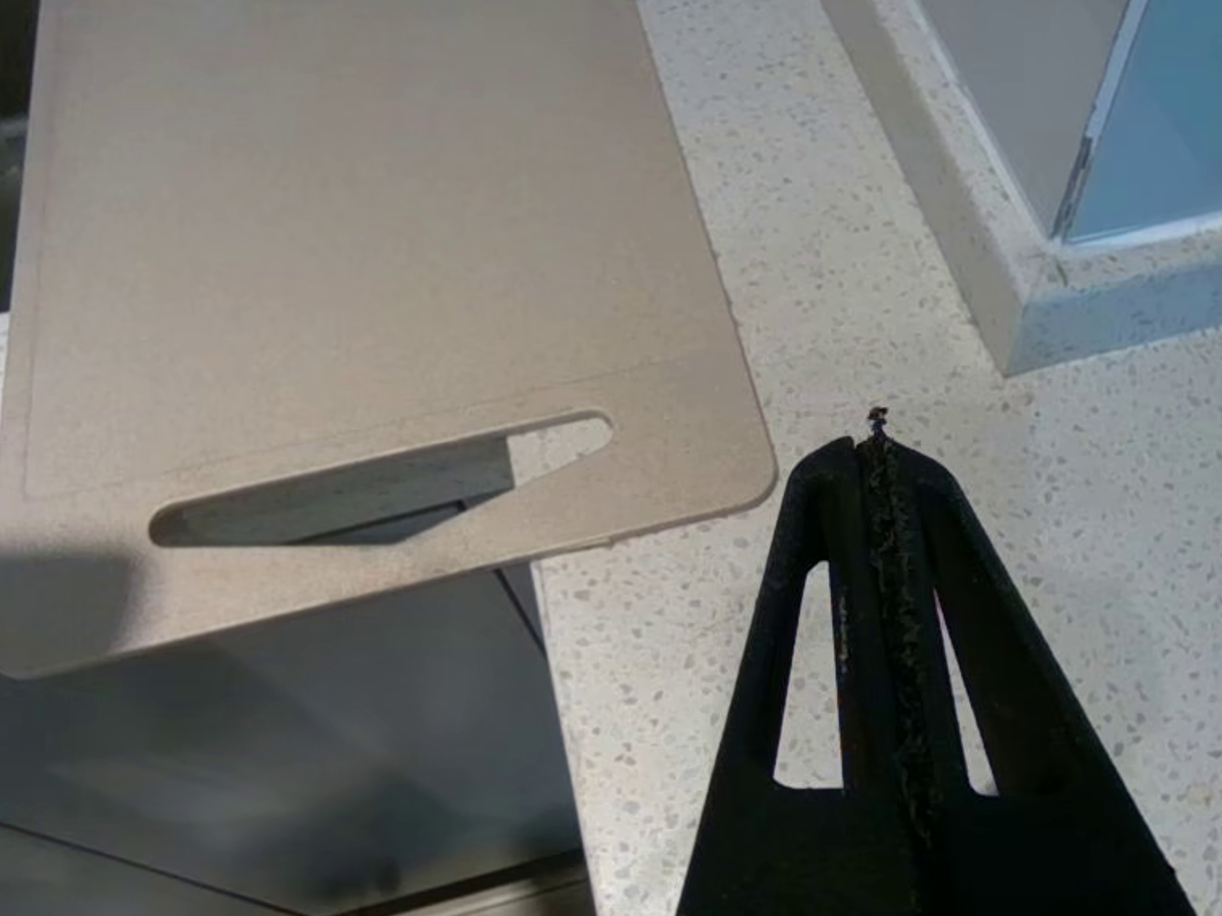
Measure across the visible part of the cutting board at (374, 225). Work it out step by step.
Real size ≈ 24.9 cm
Endpoints: (14, 310), (680, 154)
Size in the image = √((680 - 14)² + (310 - 154)²) = 684 px
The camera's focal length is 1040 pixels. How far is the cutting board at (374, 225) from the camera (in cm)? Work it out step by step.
Distance = focal length · real size / size in the image = 1040 · 24.9 / 684 = 37.9 cm
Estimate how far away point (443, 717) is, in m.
0.589
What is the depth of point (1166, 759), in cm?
29.1
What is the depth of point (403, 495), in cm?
34.6
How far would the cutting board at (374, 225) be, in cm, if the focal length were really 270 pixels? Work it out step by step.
Distance = focal length · real size / size in the image = 270 · 24.9 / 684 = 9.8 cm
